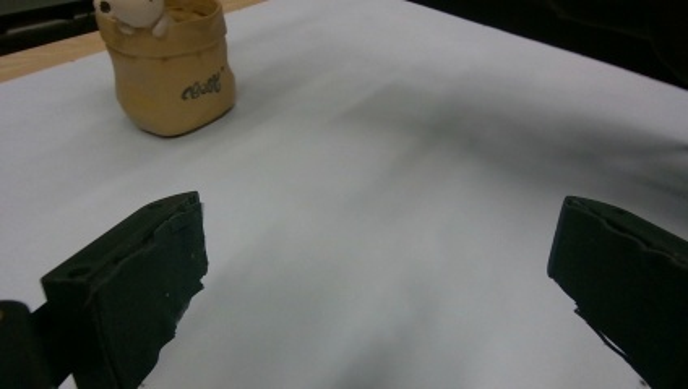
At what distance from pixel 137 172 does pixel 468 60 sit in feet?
1.15

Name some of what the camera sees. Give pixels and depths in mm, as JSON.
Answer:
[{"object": "holder", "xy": [172, 76], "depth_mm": 229}]

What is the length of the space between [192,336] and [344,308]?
7.3 cm

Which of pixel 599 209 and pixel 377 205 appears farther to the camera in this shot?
pixel 377 205

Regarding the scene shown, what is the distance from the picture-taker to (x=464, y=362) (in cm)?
16.6

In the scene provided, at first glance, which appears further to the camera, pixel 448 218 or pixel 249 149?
pixel 249 149

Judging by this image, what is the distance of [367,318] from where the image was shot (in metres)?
0.18

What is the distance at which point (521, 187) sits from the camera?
25.7cm

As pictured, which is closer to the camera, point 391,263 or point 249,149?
point 391,263

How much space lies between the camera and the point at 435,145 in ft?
0.93

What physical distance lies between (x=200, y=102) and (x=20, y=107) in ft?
0.47

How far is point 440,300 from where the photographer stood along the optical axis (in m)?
0.19

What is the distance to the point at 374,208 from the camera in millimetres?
229

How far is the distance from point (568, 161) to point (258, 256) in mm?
254

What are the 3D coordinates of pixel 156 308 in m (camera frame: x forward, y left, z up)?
(0.068, 0.036, -0.022)

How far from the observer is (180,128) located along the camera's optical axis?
9.98 inches

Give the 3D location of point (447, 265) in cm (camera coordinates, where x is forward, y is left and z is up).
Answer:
(20.4, -6.0, -4.1)

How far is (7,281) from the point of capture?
0.17 metres
